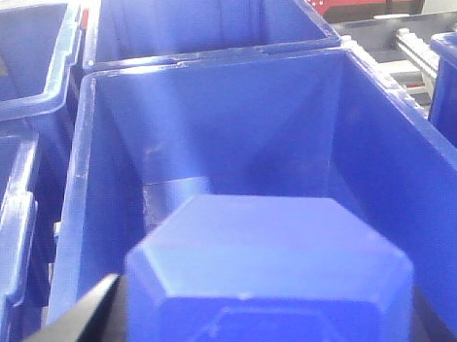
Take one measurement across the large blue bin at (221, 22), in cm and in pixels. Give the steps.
True size ≈ 34.1 cm
Endpoints: (86, 36), (316, 13)
Size in the image = √((316 - 86)² + (36 - 13)²) = 231 px
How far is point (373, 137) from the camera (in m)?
0.573
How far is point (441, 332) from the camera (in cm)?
9.3
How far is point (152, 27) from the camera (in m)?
1.022
